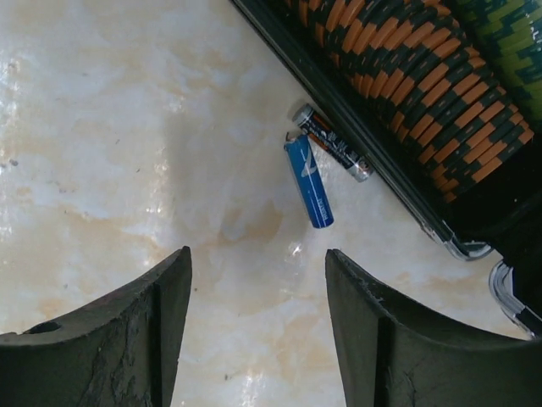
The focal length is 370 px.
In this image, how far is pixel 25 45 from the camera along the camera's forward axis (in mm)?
142

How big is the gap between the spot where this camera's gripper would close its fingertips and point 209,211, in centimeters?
3.6

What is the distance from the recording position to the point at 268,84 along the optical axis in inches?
6.13

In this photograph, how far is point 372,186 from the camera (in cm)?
17.4

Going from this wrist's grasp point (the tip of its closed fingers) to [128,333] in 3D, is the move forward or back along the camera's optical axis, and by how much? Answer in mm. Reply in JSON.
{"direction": "back", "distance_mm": 70}

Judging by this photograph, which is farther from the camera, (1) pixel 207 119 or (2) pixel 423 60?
(1) pixel 207 119

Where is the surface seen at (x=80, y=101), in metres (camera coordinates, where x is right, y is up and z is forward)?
(-0.079, 0.042, 0.150)

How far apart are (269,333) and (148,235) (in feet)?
0.267

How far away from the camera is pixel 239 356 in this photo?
0.641 ft

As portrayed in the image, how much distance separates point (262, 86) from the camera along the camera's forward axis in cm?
15.6

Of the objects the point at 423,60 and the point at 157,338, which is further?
the point at 423,60

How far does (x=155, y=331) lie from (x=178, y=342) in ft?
0.101

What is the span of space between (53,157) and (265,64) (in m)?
0.099

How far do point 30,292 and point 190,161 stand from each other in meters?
0.101

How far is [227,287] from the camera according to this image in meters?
0.182

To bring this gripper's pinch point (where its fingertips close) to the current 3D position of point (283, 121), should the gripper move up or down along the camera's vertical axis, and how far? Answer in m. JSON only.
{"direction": "up", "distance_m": 0.057}

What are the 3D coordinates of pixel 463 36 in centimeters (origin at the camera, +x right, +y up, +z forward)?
(6.6, 5.7, 12.5)

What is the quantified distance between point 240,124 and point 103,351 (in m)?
0.113

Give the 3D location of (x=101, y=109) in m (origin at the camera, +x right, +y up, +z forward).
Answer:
(-0.071, 0.039, 0.152)

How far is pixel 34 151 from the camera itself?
15.4 cm

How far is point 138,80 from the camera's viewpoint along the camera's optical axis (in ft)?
0.492

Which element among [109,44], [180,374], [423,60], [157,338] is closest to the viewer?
[157,338]

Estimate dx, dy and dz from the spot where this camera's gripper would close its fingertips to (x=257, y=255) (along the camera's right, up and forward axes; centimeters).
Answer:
(-0.1, -0.4, 3.0)

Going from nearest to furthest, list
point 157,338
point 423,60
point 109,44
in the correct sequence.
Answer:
1. point 157,338
2. point 423,60
3. point 109,44

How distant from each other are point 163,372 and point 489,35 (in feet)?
0.500

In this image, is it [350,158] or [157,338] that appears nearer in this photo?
[157,338]

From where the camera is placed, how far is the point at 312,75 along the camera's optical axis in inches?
4.98
